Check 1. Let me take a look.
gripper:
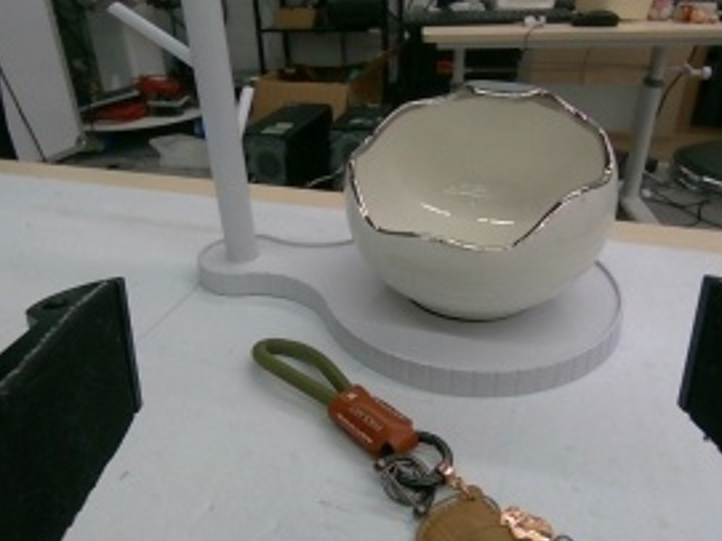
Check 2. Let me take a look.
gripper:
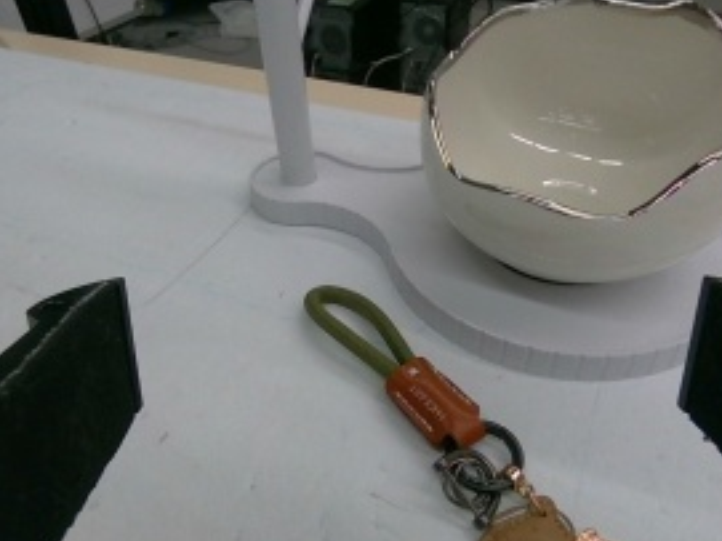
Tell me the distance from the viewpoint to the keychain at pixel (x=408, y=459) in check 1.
It's about 23.4 centimeters away.
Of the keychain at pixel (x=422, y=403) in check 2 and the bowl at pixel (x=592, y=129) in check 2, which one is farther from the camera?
Looks like the bowl.
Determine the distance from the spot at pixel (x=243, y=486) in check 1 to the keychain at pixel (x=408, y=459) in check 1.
Roughly 6.8 centimeters.
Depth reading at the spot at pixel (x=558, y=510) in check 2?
Around 19.4 centimeters.
